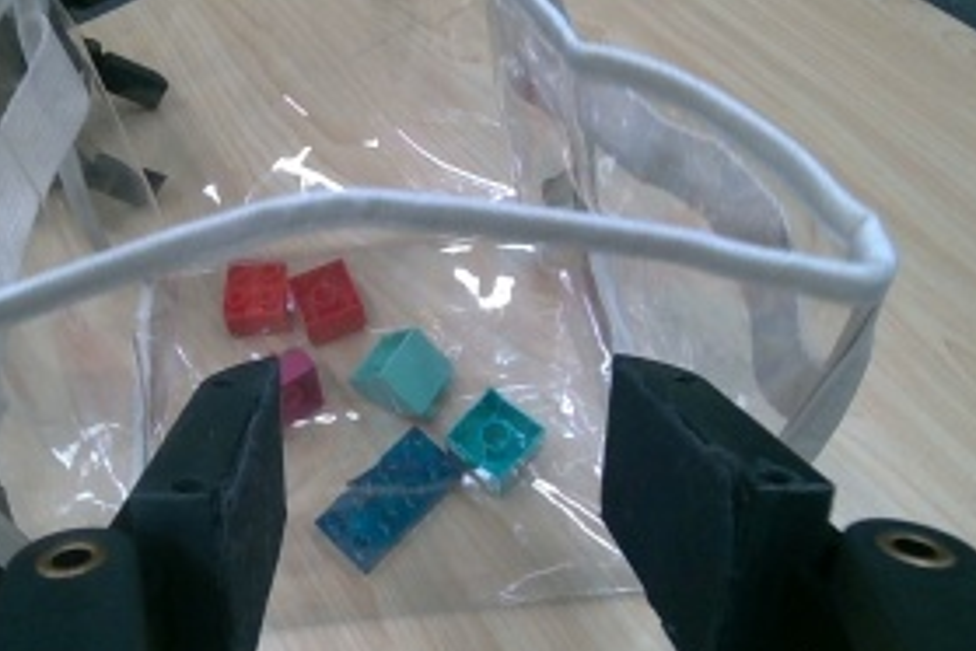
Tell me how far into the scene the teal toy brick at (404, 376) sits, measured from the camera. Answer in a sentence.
The image puts the teal toy brick at (404, 376) at a depth of 13.8 inches.
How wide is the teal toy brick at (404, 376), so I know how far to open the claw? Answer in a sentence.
Width-wise, the teal toy brick at (404, 376) comes in at 1.4 inches.
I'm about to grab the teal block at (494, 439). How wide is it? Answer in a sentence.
The width across the teal block at (494, 439) works out to 1.3 inches.
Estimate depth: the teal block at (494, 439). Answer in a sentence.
The teal block at (494, 439) sits 13.3 inches from the camera.
